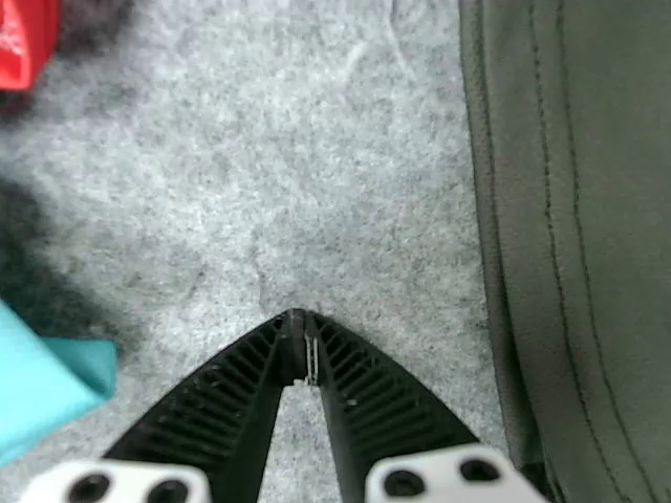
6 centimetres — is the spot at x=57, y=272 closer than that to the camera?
No

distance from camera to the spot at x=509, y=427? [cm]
13.8 centimetres

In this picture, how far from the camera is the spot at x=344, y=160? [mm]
134 millimetres

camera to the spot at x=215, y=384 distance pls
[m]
0.099 metres

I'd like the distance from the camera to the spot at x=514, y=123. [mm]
123 millimetres

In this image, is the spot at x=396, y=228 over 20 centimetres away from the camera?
No

